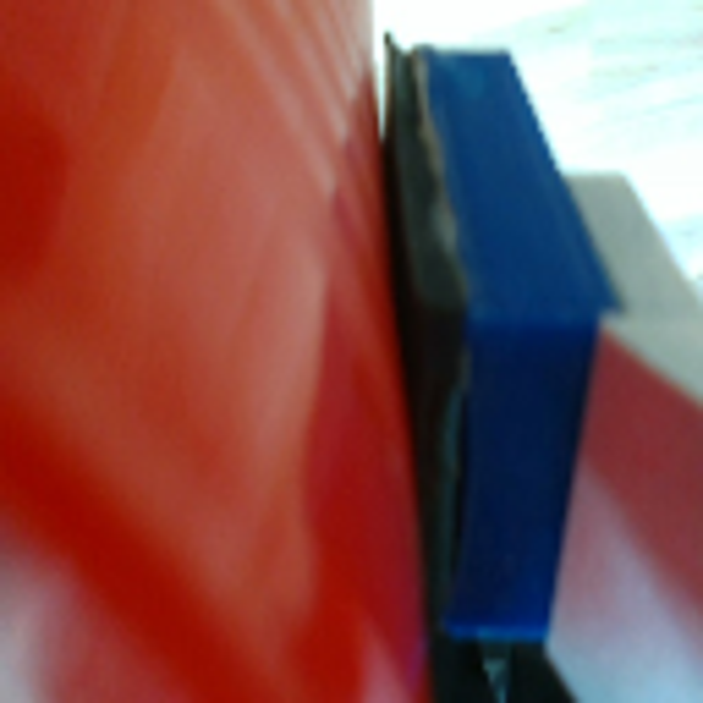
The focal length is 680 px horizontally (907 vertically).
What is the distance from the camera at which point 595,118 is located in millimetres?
362

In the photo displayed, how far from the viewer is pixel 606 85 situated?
353 mm

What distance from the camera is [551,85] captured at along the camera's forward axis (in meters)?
0.36

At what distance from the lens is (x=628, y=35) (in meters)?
0.34

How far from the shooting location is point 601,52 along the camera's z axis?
0.34 metres

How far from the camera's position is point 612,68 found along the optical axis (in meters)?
0.35

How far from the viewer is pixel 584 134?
0.37 meters

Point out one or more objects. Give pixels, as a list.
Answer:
- red cup [194, 332]
